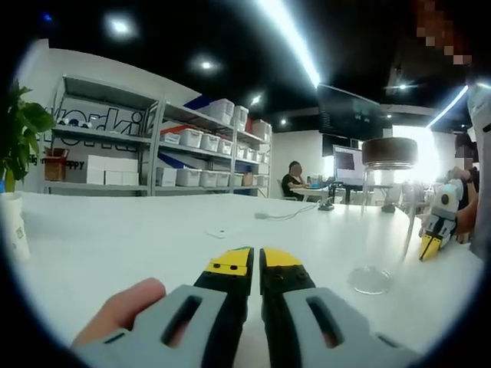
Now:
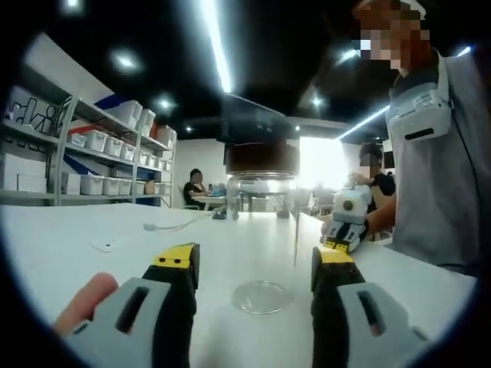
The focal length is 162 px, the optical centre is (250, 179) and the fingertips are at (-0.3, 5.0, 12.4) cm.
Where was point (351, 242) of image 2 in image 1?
[444, 237]
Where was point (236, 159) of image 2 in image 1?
[370, 150]
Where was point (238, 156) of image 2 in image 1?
[372, 147]
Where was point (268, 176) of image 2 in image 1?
[395, 166]
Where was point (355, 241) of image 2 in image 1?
[447, 237]
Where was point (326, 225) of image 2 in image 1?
[425, 219]
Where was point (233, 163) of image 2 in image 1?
[367, 154]
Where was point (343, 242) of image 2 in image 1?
[438, 236]
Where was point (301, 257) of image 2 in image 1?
[411, 246]
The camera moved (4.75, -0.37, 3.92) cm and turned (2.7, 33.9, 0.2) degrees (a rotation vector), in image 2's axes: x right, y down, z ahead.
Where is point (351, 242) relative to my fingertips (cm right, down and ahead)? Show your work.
In image 1: (444, 237)
Lens distortion: too large to triangulate
Depth ≈ 25.2 cm
Right of the camera ≈ 19.7 cm
Down from the camera ≈ 12.3 cm
From the fingertips = (right, down, depth) − fingertips = (19.7, 12.3, 25.2) − (-0.3, 5.0, 12.4) = (20.0, 7.3, 12.8) cm
Is that point where the fingertips would close? no
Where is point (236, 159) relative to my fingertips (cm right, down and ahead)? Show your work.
In image 1: (370, 150)
Lens distortion: too large to triangulate
Depth ≈ 15.0 cm
Right of the camera = (x − centre x) × depth / focal length = (236 − 250) × 15.0 / 162 = -1.3 cm
Down from the camera = (y − centre y) × depth / focal length = (159 − 179) × 15.0 / 162 = -1.9 cm
From the fingertips = (right, down, depth) − fingertips = (-1.3, -1.9, 15.0) − (-0.3, 5.0, 12.4) = (-1.0, -6.9, 2.6) cm
Is that point where the fingertips would close? no
